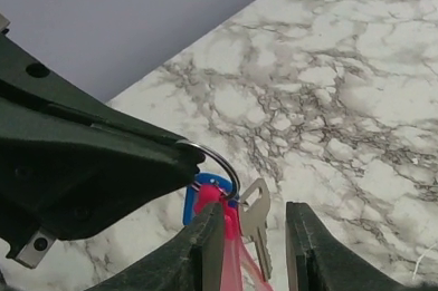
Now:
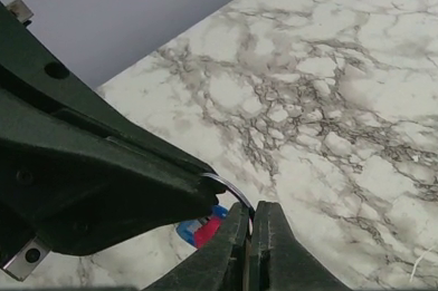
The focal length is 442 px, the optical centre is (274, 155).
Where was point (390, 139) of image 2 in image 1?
[390, 144]
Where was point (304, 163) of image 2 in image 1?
[308, 169]
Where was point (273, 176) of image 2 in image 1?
[278, 183]
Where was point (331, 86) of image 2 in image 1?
[332, 94]
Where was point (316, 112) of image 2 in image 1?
[318, 119]
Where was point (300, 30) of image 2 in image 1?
[300, 41]
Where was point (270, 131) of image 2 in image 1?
[274, 139]
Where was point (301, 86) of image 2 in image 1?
[303, 95]
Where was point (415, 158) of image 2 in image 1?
[414, 161]
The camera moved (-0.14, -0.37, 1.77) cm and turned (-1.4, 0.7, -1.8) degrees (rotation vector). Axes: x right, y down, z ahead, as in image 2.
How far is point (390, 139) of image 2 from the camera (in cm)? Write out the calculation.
Same point in image 1: (390, 144)
Lens distortion: small
Corrected for the turn = (390, 144) rotated by (1.4, -0.7, 1.8) degrees = (385, 137)
Disparity in x = 385 - 390 = -5 px, too small to triangulate
Estimated depth ≈ 46.7 cm
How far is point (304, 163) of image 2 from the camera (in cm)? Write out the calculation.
Same point in image 1: (308, 169)
Lens distortion: small
Corrected for the turn = (308, 169) rotated by (1.4, -0.7, 1.8) degrees = (302, 159)
Disparity in y = 159 - 163 = -4 px, too small to triangulate
Estimated depth ≈ 47.3 cm
